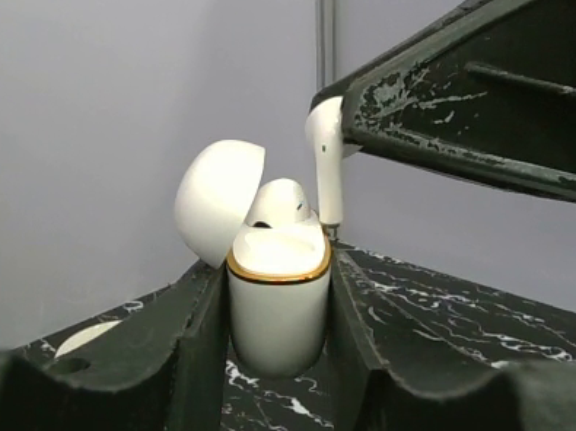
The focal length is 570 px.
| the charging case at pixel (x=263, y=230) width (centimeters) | 2 |
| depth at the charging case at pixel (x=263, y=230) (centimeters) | 12 |
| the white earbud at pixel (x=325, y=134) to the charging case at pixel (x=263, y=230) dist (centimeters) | 3 |
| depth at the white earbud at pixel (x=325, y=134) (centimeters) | 14 |
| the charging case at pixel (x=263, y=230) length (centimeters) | 5 |
